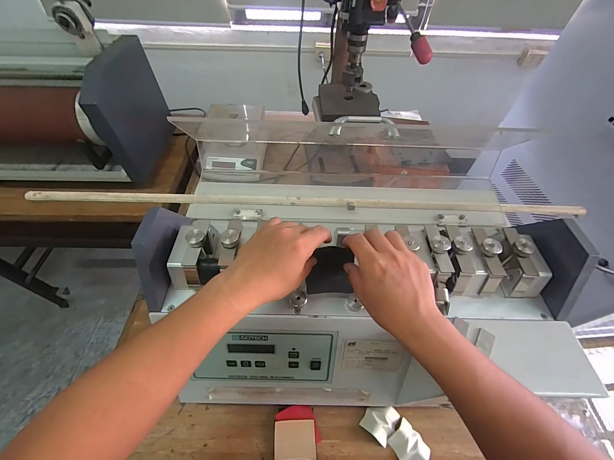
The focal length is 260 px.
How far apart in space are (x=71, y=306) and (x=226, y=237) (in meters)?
1.55

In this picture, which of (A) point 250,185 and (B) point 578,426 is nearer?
(A) point 250,185

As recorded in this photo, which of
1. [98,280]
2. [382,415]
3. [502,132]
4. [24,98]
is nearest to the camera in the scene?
[382,415]

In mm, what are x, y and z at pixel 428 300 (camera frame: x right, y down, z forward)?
(125, 73, 268)

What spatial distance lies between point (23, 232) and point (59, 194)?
3.810ft

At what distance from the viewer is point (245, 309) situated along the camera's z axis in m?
0.26

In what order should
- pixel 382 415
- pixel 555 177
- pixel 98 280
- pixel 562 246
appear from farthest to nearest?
pixel 98 280 > pixel 555 177 > pixel 382 415 > pixel 562 246

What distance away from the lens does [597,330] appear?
3.524 feet

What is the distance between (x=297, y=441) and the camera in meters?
0.46

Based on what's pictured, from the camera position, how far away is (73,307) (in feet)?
4.51

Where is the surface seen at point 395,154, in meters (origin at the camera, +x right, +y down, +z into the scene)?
(0.274, -0.234, 0.817)

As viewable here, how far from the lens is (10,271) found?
113.5 centimetres

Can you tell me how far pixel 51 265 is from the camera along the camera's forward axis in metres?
1.39

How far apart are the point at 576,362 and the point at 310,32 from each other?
5.094 ft

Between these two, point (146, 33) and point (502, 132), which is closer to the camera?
point (502, 132)

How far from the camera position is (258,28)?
4.383 feet

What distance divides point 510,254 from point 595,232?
843mm

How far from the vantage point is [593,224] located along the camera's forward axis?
89.7 cm

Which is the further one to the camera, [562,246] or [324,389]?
[324,389]

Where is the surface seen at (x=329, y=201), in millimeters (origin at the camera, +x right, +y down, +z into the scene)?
(41, -52, 475)

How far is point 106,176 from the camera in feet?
2.62

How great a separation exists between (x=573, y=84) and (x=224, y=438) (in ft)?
4.93

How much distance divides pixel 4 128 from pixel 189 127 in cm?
57.5
